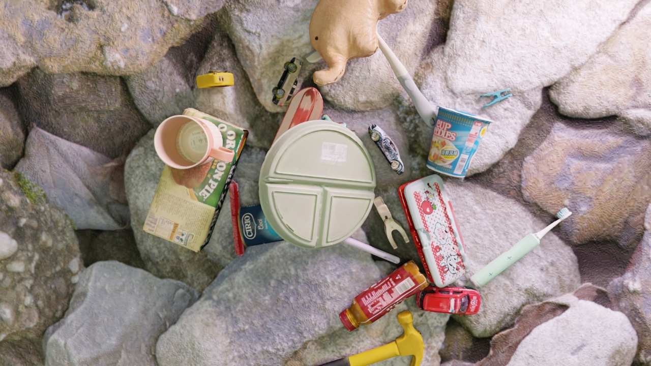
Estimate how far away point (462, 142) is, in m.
0.77
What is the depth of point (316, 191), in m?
0.80
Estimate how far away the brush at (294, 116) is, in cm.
83.4
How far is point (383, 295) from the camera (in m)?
0.84
